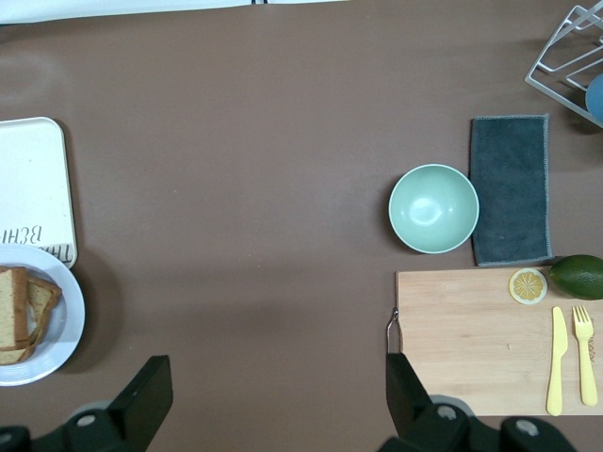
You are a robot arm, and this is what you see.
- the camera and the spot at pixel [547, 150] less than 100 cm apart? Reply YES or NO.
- YES
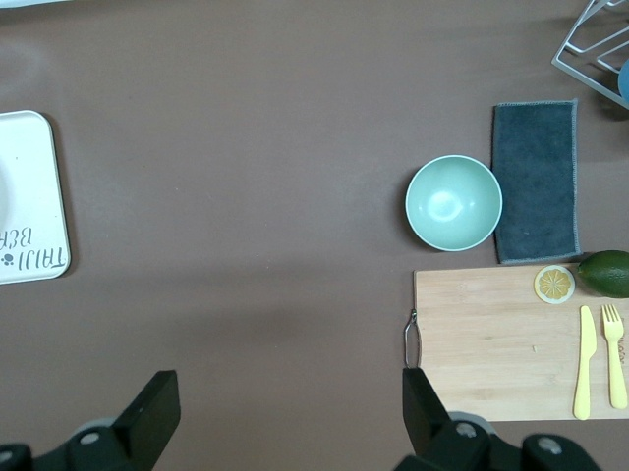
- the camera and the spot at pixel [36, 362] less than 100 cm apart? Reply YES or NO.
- YES
